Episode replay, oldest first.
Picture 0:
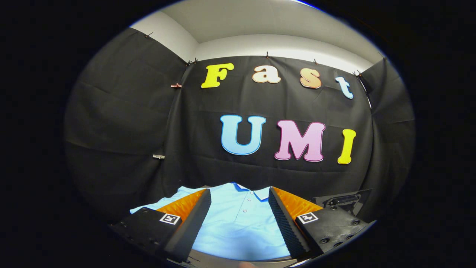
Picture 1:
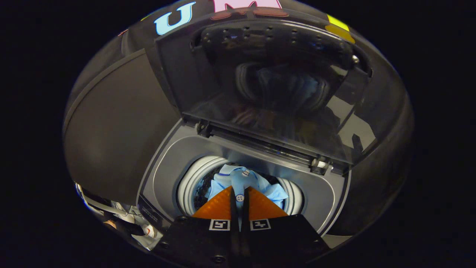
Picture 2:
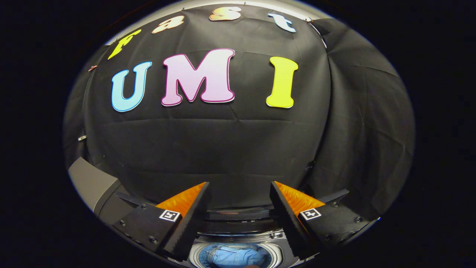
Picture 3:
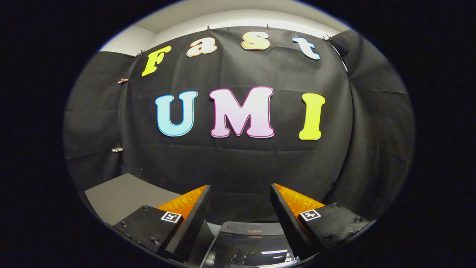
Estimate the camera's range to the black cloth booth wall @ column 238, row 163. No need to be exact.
26 inches
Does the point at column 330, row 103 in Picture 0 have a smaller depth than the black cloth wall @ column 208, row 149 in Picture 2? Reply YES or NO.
NO
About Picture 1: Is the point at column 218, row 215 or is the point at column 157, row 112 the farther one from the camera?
The point at column 157, row 112
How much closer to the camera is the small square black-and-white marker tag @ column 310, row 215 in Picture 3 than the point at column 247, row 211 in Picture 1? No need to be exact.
1 inch
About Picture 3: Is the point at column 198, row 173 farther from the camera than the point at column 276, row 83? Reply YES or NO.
YES
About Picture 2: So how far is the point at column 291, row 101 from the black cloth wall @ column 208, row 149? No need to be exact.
19 inches
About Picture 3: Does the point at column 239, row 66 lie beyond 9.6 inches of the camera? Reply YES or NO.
YES
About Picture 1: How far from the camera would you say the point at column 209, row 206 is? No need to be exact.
4 inches
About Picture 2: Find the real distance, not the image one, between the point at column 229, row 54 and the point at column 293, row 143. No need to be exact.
24 inches
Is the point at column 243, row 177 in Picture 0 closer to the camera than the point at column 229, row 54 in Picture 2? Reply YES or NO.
NO
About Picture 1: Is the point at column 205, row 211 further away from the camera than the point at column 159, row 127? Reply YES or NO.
NO
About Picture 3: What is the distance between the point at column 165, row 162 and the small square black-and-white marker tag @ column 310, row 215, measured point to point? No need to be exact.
35 inches
